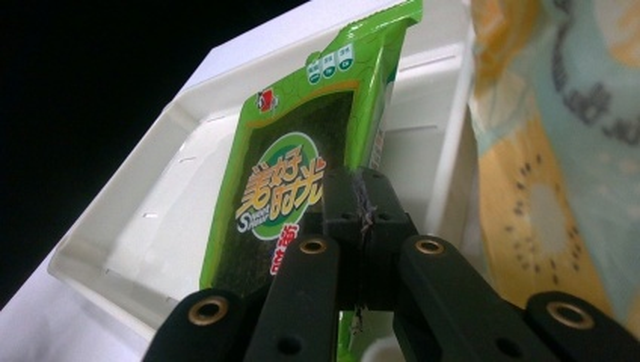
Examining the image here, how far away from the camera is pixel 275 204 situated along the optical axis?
0.525 feet

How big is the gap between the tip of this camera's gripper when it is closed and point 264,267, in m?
0.05

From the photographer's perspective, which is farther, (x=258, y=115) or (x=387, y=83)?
(x=258, y=115)

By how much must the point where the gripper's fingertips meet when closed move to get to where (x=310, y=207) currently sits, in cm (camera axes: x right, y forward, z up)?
(-1.3, 2.1, -0.4)

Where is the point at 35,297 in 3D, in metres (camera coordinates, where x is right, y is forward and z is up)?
(-0.297, 0.341, -0.123)

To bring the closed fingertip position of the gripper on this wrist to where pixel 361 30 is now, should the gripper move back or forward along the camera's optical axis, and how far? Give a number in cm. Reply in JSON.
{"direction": "forward", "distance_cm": 2.2}

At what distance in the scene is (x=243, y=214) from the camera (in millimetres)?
173

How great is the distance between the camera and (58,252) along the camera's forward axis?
0.27 metres

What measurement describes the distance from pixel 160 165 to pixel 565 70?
34.7 cm

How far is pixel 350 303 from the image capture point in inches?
3.23

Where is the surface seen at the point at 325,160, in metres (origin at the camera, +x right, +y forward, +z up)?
(0.002, 0.141, 0.009)

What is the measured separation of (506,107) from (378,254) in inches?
2.00

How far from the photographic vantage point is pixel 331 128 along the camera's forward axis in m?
0.15

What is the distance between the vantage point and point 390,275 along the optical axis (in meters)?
0.08

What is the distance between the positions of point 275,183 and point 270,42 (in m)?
0.30

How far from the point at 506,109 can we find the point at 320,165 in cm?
7.5

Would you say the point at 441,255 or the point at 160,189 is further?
the point at 160,189

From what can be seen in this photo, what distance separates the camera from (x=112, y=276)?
0.27 m

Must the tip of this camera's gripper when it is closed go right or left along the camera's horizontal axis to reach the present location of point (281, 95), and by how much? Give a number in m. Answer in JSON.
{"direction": "left", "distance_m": 0.029}

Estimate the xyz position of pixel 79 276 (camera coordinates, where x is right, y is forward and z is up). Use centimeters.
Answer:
(-18.2, 24.7, -7.3)

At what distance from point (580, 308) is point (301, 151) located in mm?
123

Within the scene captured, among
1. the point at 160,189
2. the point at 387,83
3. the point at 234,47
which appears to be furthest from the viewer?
the point at 234,47

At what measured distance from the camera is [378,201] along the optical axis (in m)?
0.09

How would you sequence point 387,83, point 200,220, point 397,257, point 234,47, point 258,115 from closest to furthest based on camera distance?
1. point 397,257
2. point 387,83
3. point 258,115
4. point 200,220
5. point 234,47

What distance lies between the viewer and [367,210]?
0.277ft

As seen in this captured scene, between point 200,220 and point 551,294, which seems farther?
point 200,220

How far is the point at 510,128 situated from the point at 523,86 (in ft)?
0.04
